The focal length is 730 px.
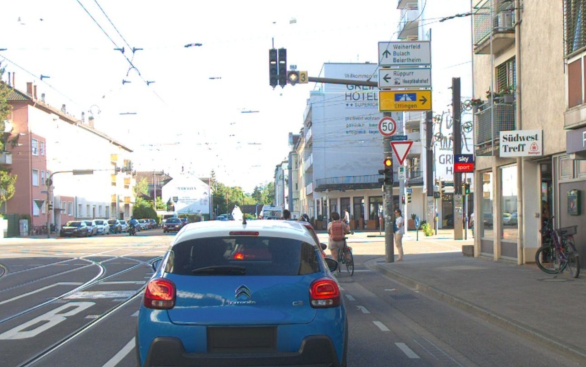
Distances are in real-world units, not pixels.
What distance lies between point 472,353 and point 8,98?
60578mm

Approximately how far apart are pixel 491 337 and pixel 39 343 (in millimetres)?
5606

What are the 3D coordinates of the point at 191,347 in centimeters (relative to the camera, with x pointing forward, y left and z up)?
(546, 75, -116)

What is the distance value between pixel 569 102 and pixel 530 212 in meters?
4.74

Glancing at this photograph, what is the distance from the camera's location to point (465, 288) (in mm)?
14024

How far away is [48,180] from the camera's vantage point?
76.0 metres

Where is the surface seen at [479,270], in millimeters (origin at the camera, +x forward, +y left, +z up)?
(17529, -4507, -1994)

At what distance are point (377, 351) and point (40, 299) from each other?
7959 millimetres

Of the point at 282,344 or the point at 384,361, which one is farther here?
the point at 384,361

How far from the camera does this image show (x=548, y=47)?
56.4 feet

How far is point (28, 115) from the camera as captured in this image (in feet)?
230

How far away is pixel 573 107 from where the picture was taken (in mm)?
14391

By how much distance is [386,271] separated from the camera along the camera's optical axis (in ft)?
66.2

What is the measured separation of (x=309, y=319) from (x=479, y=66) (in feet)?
60.9

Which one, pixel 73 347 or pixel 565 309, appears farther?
pixel 565 309

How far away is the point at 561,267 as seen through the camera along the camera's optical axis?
51.2 feet

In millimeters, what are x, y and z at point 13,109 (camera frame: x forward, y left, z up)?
(69881, 25971, 6563)

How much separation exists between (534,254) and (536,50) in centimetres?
488

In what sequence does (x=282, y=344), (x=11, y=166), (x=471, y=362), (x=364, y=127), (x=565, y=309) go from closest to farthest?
1. (x=282, y=344)
2. (x=471, y=362)
3. (x=565, y=309)
4. (x=11, y=166)
5. (x=364, y=127)

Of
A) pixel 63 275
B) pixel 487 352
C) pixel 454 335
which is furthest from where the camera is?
pixel 63 275

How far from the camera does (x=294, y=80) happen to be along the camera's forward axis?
23.2 meters

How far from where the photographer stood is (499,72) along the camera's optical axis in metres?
21.0

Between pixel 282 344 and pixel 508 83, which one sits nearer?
pixel 282 344
